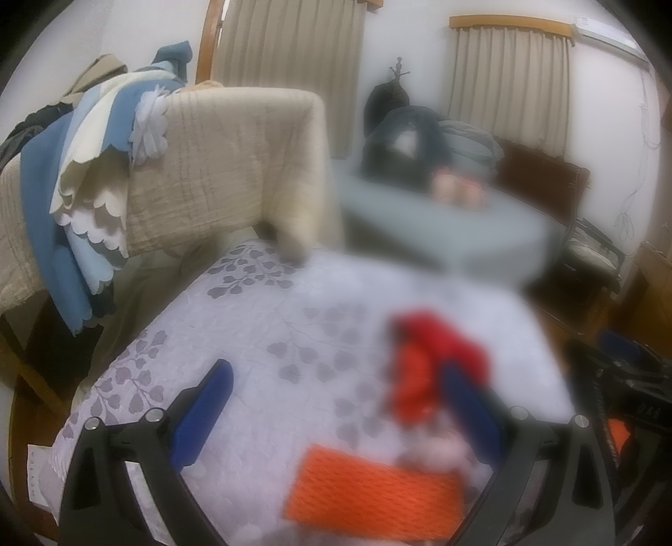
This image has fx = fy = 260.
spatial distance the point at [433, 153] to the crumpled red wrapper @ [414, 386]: 135.4 centimeters
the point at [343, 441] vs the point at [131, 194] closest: the point at [343, 441]
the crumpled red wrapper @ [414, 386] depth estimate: 20.9 centimeters
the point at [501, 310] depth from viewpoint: 37.0 centimeters
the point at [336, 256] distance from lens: 45.8 centimeters
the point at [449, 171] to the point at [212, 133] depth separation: 88.9 centimeters
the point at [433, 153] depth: 119.1 centimeters
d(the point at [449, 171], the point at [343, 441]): 141.7 centimeters
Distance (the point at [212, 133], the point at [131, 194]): 16.8 centimeters
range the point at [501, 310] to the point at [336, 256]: 30.8 centimeters
